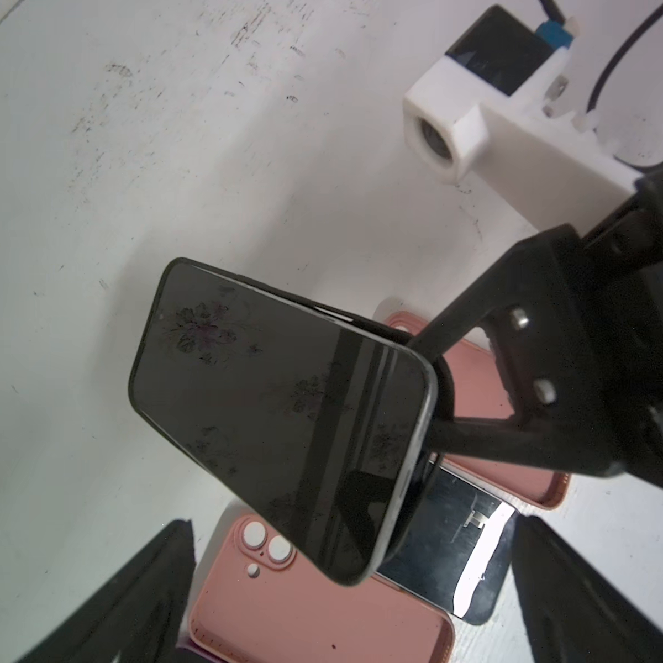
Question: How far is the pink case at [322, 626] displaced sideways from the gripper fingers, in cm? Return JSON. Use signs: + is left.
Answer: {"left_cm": 2.2}

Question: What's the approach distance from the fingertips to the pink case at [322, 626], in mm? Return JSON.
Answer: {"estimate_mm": 63}

